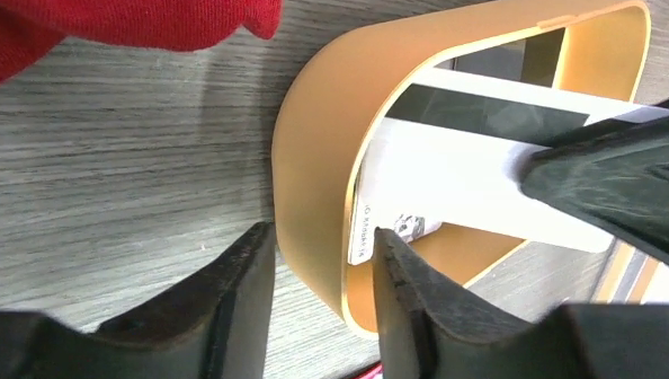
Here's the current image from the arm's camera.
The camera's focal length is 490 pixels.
the depth at the spot at column 167, row 146 (inches)?
=> Looks like 5.3 in.
the depth at the spot at column 630, row 227 (inches)?
=> Looks like 5.8 in.
the depth at the spot at column 457, row 123 (inches)?
=> Looks like 5.9 in.
